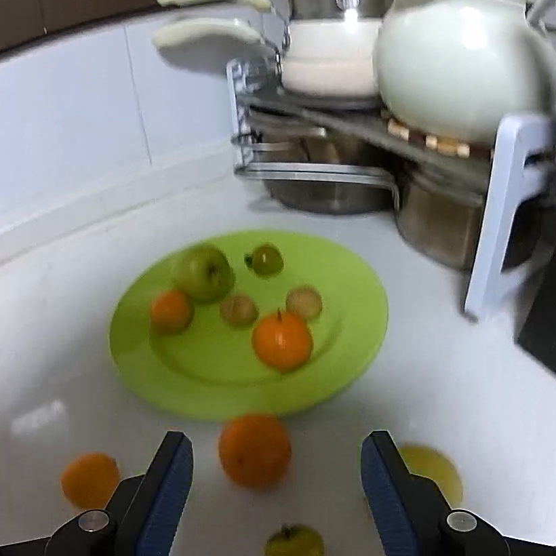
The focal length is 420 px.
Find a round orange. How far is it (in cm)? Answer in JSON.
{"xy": [253, 444], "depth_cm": 21.7}
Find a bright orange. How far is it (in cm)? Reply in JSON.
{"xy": [87, 481], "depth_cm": 21.4}
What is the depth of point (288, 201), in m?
0.471
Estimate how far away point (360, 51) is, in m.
0.338
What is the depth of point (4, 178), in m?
0.422
